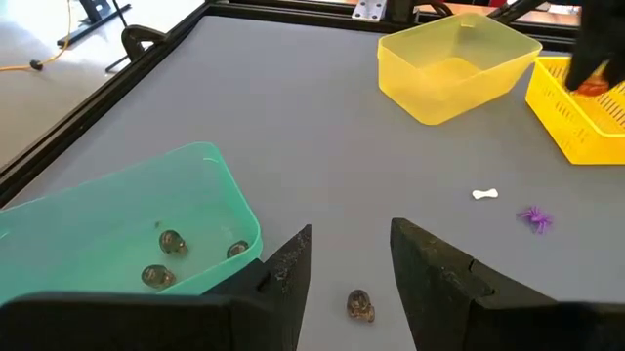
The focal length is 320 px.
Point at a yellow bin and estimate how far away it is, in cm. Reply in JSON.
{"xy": [454, 61], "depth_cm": 49.2}
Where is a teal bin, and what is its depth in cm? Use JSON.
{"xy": [81, 234], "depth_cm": 28.1}
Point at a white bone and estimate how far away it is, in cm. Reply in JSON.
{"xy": [491, 193], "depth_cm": 32.5}
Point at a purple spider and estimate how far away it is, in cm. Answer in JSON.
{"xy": [539, 219], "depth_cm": 30.5}
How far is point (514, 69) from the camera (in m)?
0.396
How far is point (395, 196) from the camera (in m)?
0.327
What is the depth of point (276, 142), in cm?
37.9
